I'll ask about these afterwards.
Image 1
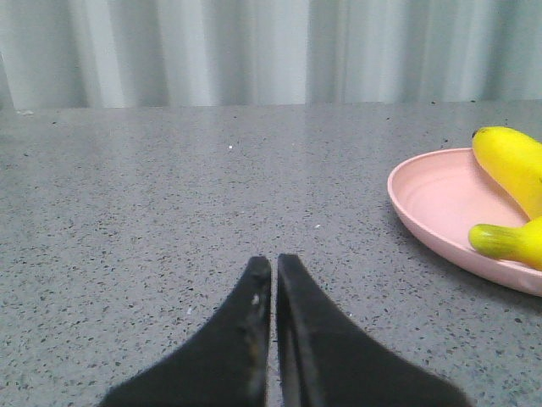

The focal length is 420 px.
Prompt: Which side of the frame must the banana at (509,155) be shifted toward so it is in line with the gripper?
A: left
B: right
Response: A: left

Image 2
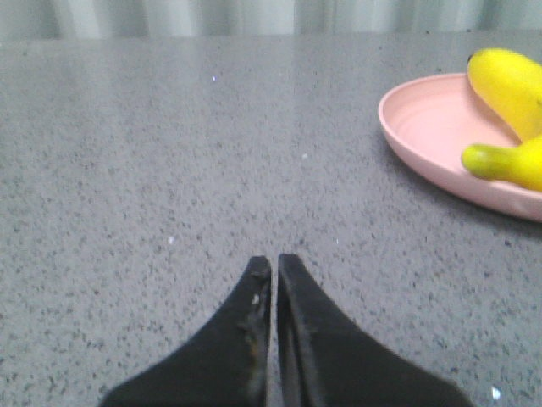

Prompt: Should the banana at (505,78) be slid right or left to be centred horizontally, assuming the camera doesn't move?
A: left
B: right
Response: A: left

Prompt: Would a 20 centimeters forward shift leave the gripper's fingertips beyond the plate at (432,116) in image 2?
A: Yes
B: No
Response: B: No

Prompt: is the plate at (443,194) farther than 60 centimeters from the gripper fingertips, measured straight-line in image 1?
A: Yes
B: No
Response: B: No

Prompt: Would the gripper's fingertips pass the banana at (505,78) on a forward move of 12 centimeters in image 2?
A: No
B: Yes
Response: A: No

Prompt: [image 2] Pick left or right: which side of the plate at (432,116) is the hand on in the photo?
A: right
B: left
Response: B: left

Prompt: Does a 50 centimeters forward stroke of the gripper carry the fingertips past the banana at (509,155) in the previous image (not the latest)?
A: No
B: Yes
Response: B: Yes

